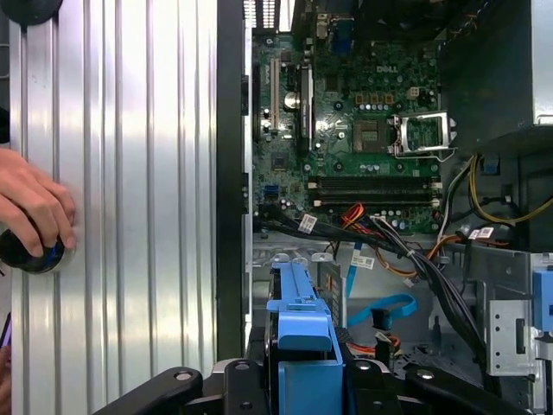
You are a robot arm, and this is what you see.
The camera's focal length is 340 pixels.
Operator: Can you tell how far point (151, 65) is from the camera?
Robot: Point (151, 65) sits about 0.433 m away.
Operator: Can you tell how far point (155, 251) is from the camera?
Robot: Point (155, 251) sits about 0.431 m away.
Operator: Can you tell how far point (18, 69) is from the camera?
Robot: Point (18, 69) sits about 0.432 m away.
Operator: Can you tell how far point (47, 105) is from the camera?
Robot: Point (47, 105) sits about 0.431 m away.
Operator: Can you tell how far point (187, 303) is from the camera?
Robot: Point (187, 303) sits about 0.432 m away.
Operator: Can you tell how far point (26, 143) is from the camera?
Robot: Point (26, 143) sits about 0.430 m away.
